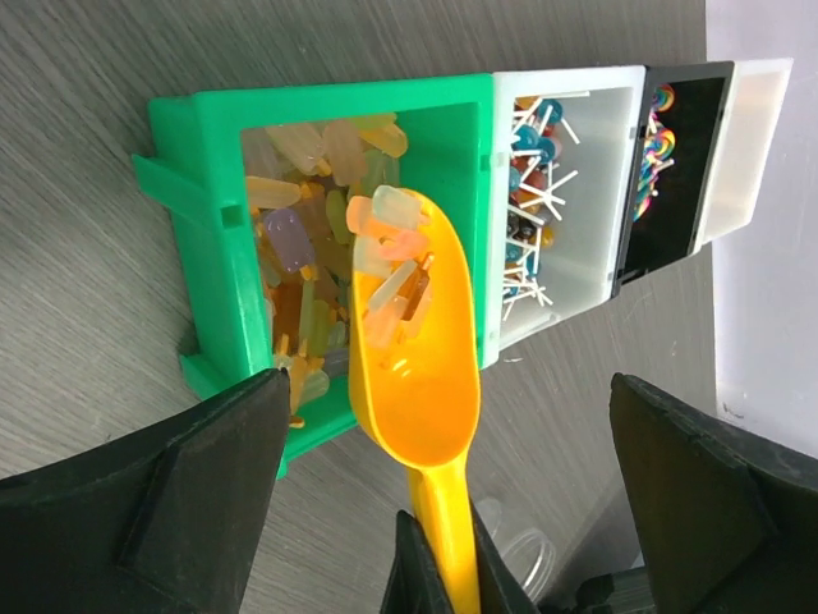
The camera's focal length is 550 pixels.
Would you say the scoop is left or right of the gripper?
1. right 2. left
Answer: 2. left
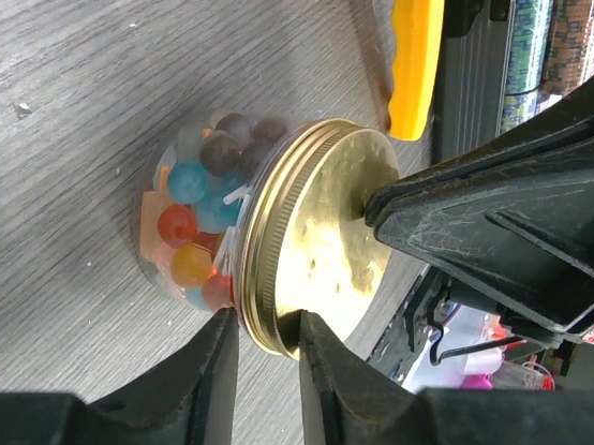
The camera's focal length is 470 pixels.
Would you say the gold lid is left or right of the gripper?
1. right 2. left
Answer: 1. right
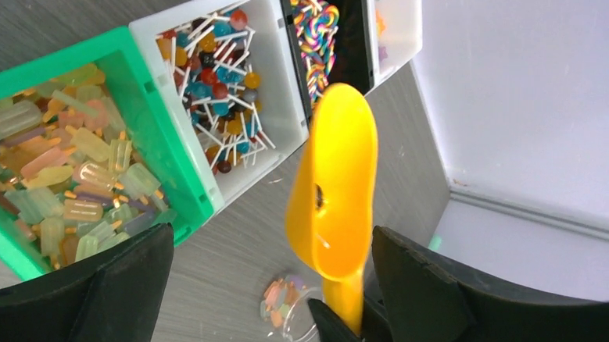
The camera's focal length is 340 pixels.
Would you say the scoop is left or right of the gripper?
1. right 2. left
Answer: 1. right
